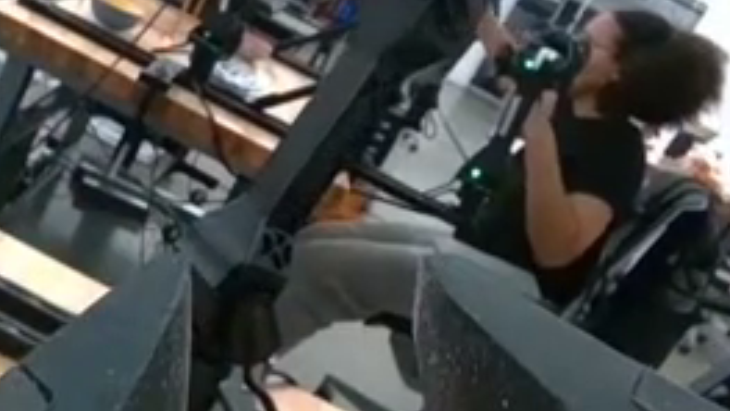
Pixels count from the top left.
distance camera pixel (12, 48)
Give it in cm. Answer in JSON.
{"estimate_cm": 160}

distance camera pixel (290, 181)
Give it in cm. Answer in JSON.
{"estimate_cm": 64}

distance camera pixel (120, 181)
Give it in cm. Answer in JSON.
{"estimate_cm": 283}

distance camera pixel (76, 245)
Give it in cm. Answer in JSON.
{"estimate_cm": 255}

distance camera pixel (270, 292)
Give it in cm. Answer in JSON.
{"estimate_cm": 66}

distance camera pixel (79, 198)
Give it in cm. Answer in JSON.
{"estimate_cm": 280}

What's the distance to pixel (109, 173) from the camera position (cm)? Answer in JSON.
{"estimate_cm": 282}

